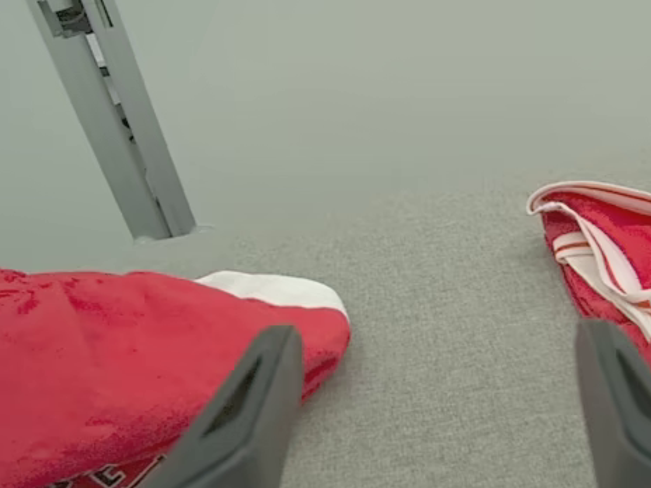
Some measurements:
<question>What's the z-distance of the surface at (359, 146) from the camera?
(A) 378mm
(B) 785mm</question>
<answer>B</answer>
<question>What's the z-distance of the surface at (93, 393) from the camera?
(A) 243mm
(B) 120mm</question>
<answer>A</answer>
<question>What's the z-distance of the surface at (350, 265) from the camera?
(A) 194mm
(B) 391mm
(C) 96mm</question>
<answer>B</answer>
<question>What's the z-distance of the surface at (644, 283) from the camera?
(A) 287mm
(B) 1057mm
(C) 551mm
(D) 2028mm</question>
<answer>A</answer>
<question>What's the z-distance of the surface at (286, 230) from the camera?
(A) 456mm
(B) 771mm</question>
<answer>A</answer>
